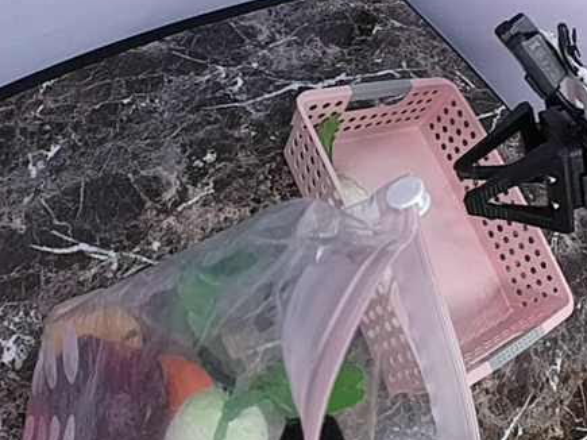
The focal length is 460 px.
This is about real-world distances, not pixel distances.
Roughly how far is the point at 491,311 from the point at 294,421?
44.6 centimetres

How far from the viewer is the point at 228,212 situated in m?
0.436

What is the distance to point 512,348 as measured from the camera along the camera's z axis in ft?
1.188

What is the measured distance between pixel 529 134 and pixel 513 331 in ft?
0.716

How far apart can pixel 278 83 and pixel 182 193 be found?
18.7 cm

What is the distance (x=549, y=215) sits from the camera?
28.3 cm

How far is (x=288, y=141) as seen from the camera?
45.9cm

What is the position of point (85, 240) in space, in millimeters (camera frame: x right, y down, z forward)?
(-183, 20, 381)

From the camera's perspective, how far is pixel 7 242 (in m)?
0.357

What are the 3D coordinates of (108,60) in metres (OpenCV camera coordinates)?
(-0.208, -0.176, 0.469)

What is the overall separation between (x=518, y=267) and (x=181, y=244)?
353 millimetres

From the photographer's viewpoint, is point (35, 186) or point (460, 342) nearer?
point (35, 186)

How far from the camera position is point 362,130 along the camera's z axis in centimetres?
50.8

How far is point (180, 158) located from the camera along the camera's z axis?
445 mm

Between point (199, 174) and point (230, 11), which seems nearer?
point (199, 174)

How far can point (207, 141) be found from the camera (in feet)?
1.517

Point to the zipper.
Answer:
(347, 309)

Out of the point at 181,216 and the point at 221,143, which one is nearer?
the point at 181,216
